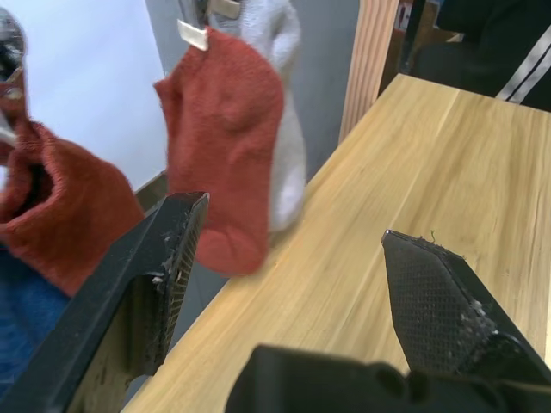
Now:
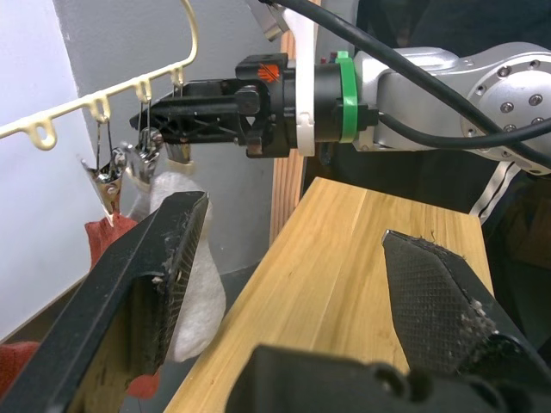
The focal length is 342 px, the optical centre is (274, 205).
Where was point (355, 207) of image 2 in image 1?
[444, 108]
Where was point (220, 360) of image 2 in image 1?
[284, 244]
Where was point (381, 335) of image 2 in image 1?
[464, 241]
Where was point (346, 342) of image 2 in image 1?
hidden
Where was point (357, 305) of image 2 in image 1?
[438, 208]
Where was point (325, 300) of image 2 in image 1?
[400, 200]
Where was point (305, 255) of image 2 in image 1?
[380, 153]
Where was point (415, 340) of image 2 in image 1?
on the gripper
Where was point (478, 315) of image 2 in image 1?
on the gripper
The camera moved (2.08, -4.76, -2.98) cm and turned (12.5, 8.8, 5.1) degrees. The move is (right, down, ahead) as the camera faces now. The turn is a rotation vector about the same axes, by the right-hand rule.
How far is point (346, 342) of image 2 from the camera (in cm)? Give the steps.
Same point in image 1: hidden, so can't triangulate
Depth: about 35.8 cm
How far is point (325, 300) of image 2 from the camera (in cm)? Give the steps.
Same point in image 1: (400, 200)
Lens distortion: small
Without the rotation = (400, 200) rotated by (-12.5, -8.8, -5.1) degrees = (347, 265)
Parallax in y = 265 - 300 = -35 px
Pixels from centre = 265 - 205 = 60 px
Depth = (focal length * move down - pixels from centre * move ahead) / parallax = (342 * (-4.76) - 60 * (-2.98)) / (-35) = (-1627.92 - (-178.8)) / (-35) = -1449.12 / (-35) = 41.4 cm
